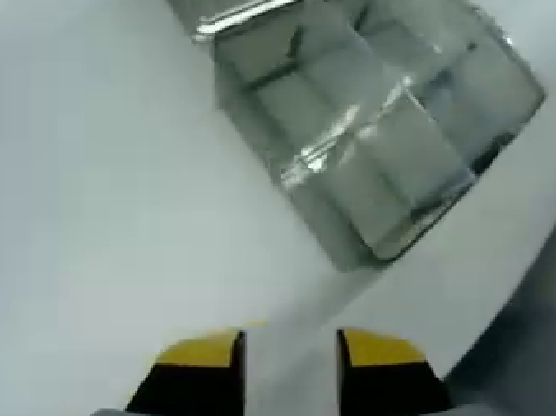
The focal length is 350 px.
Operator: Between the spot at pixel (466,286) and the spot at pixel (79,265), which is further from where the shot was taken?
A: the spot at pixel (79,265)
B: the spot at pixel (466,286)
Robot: B: the spot at pixel (466,286)
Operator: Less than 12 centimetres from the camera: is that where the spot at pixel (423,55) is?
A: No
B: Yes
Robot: A: No
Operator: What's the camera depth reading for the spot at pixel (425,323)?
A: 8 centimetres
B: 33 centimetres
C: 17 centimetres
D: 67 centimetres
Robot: C: 17 centimetres
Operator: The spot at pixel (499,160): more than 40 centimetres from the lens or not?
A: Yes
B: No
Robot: B: No
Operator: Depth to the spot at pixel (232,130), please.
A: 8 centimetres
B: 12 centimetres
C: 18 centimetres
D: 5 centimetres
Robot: C: 18 centimetres
